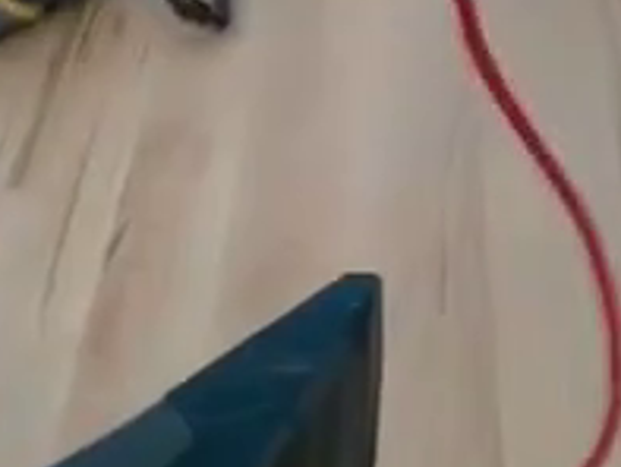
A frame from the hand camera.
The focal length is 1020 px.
**Does the gap between the lens and the spot at column 338, row 250 exceed 610 millimetres?**
no

**For this image, determine the depth of the spot at column 26, row 266. Roughly is fine.**
382 millimetres

**Find the depth of the spot at column 162, row 411. Roughly is fine.**
77 millimetres

